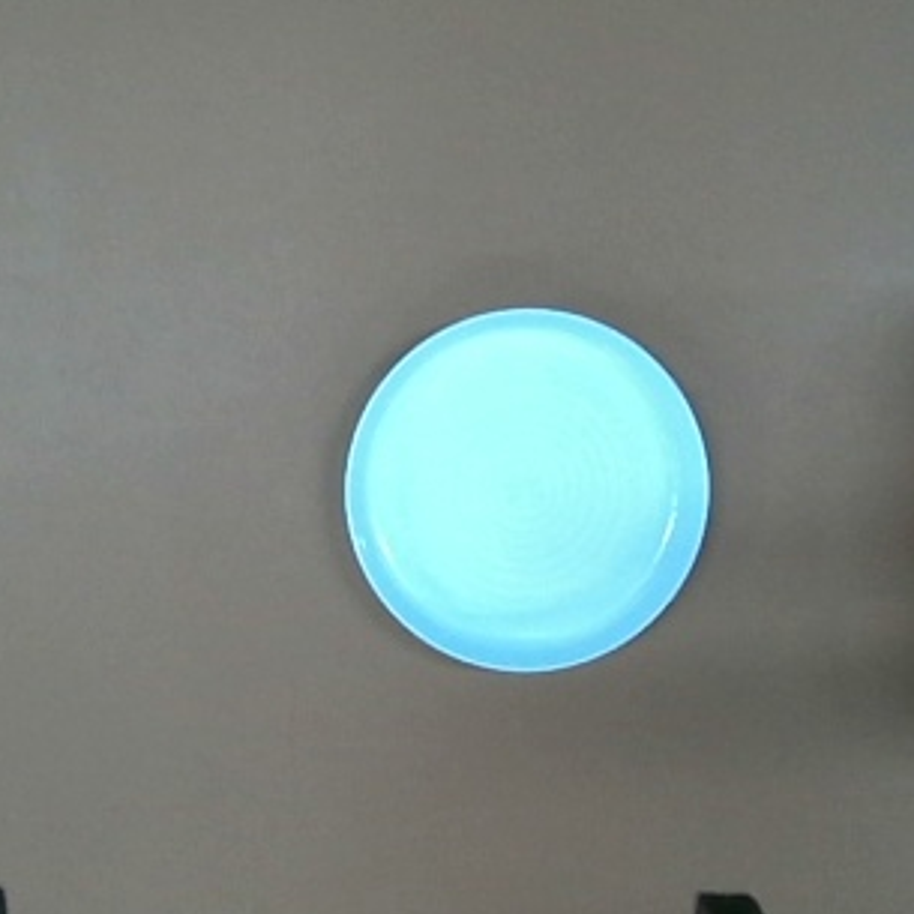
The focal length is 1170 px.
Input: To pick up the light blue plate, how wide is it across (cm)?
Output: My estimate is 18.7 cm.
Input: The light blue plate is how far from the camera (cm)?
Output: Its depth is about 60.5 cm.
